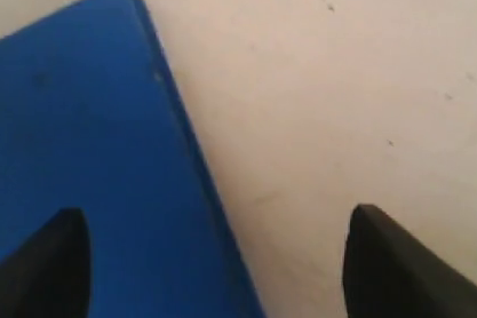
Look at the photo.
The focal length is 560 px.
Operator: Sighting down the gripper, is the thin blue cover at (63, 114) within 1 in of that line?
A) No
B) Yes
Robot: A
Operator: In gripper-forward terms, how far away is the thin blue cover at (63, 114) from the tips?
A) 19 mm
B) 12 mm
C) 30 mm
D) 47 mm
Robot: D
